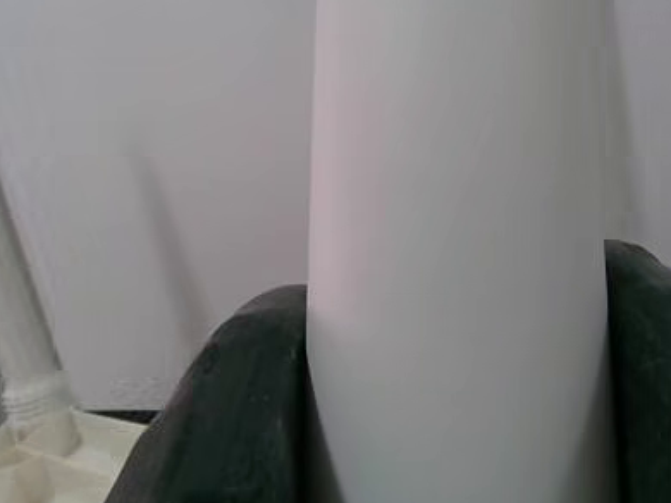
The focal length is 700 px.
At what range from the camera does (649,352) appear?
6.5cm

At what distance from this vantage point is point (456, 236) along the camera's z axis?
2.69 inches

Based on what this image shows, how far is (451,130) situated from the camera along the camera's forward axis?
0.07m

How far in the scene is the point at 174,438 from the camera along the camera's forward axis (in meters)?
0.06

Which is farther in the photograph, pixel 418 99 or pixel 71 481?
pixel 71 481

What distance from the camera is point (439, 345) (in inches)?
2.68

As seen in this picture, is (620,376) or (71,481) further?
(71,481)

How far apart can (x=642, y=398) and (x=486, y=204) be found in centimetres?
2.5

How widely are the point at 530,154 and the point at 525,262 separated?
0.01m

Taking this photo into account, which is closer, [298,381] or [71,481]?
[298,381]

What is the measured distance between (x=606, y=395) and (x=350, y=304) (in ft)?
0.10

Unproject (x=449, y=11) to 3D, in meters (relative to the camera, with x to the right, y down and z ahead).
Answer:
(0.012, -0.025, 0.072)

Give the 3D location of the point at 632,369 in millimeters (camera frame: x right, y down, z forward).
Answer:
(30, 12, 69)

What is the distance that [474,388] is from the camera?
67mm

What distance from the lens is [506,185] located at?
0.224 feet

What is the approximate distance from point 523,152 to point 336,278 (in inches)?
0.93

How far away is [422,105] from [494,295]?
0.068ft

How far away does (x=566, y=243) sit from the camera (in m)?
0.07

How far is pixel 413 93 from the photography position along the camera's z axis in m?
0.07

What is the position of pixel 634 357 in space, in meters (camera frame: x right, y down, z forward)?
(0.030, 0.011, 0.068)
